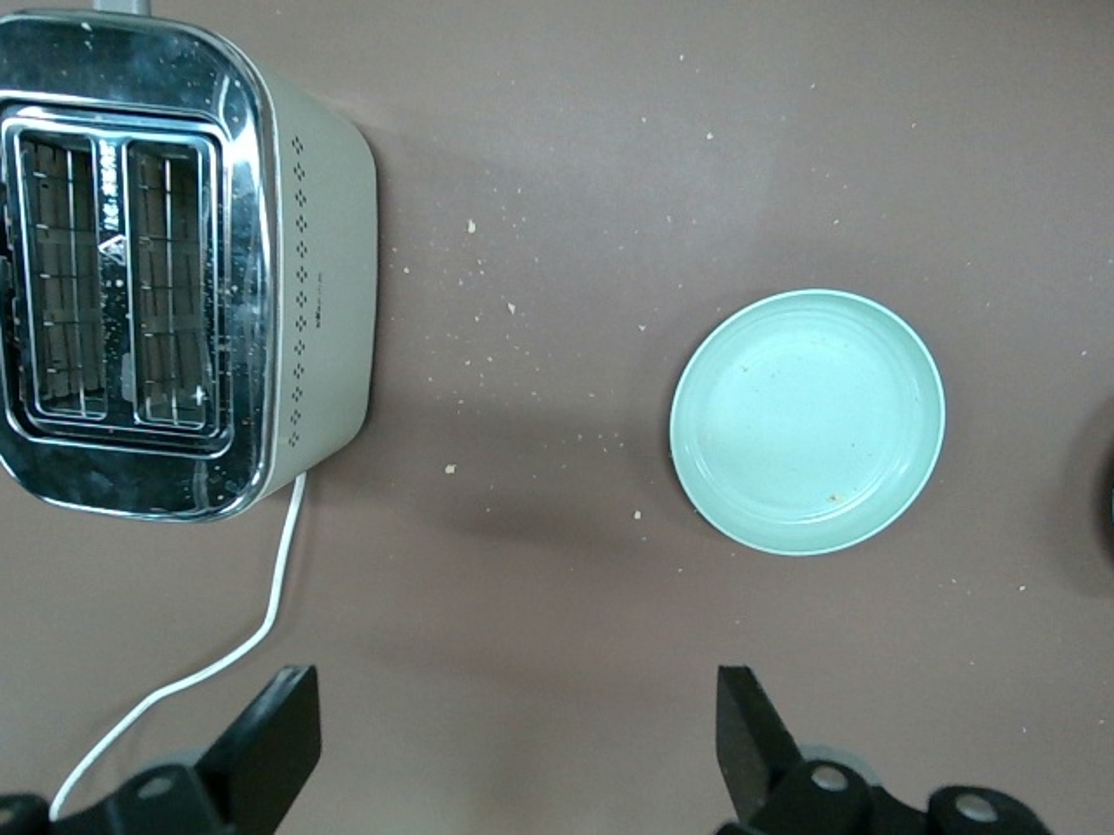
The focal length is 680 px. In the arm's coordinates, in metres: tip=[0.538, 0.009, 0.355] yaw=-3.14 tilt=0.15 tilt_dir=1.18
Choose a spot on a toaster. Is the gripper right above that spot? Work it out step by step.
Toaster: pixel (187, 247)
Spot straight below the gripper: (577, 398)
Offset right in the image ~ -0.210 m
Offset up in the image ~ 0.113 m
Image right, in the arm's axes = (cos(yaw), sin(yaw)) = (cos(-3.14), sin(-3.14)) = (-1.000, -0.002)
Image up, in the arm's axes = (-sin(yaw), cos(yaw)) = (0.002, -1.000)
Move = offset right * image right + offset up * image up = -0.210 * (-1.000, -0.002) + 0.113 * (0.002, -1.000) = (0.210, -0.113) m
Goal = tip + move = (0.538, 0.009) + (0.210, -0.113) = (0.748, -0.104) m
Distance to move = sqrt(0.210**2 + (-0.113)**2) = 0.238 m
Lined up (within 0.02 m)? 0.238 >= 0.02, so no
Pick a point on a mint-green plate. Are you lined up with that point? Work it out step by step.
Mint-green plate: pixel (806, 425)
Spot straight below the gripper: (577, 398)
Offset right in the image ~ 0.173 m
Offset up in the image ~ -0.021 m
Image right, in the arm's axes = (cos(yaw), sin(yaw)) = (cos(-3.14), sin(-3.14)) = (-1.000, -0.002)
Image up, in the arm's axes = (-sin(yaw), cos(yaw)) = (0.002, -1.000)
Move = offset right * image right + offset up * image up = 0.173 * (-1.000, -0.002) + (-0.021) * (0.002, -1.000) = (-0.173, 0.021) m
Goal = tip + move = (0.538, 0.009) + (-0.173, 0.021) = (0.365, 0.030) m
Distance to move = sqrt((-0.173)**2 + 0.021**2) = 0.174 m
Lined up (within 0.02 m)? 0.174 >= 0.02, so no
